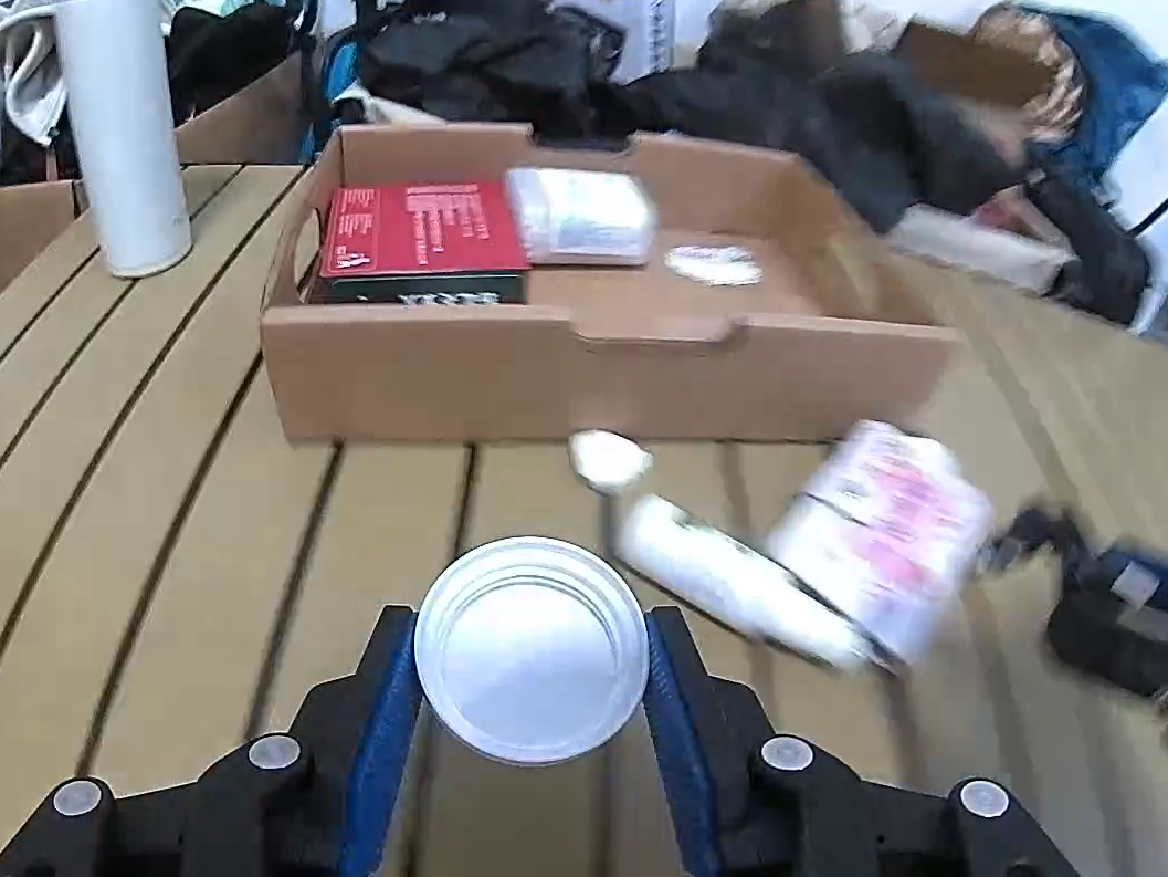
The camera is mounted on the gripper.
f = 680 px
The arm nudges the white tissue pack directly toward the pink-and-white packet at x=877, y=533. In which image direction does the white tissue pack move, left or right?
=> Right.
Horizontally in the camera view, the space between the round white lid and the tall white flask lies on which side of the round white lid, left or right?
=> Left.
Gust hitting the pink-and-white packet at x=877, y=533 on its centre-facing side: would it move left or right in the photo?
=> Right.
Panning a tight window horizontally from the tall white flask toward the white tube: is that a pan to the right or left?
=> Right.
